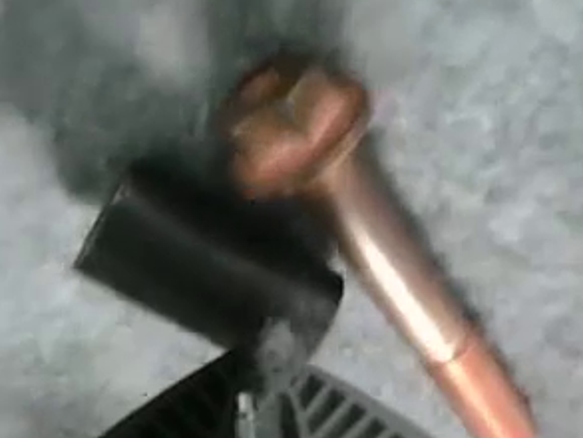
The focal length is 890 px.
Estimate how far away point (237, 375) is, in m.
0.119
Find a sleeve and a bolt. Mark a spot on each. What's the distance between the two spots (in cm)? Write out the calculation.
Sleeve: pixel (203, 267), depth ~ 11.9 cm
Bolt: pixel (367, 237), depth ~ 11.8 cm
Difference across the image ~ 2.2 cm
Depth difference = 11.9 - 11.8 = 0.1 cm
Straight-line distance = sqrt(difference across the image**2 + depth difference**2) = sqrt(2.2**2 + 0.1**2) = 2.2 cm
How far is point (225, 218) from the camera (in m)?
0.122
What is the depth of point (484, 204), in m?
0.123
